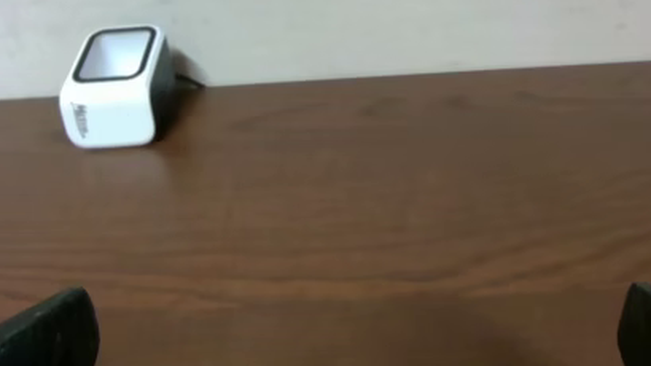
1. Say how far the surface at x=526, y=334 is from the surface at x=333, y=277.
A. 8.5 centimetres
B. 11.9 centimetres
B
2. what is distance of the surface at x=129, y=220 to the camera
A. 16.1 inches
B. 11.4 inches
A
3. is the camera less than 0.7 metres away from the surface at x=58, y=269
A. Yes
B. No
A
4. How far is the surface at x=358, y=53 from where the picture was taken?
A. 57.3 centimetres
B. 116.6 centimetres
A
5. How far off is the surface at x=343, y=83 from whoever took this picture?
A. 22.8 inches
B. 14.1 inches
A
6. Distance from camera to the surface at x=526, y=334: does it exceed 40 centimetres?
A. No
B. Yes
A
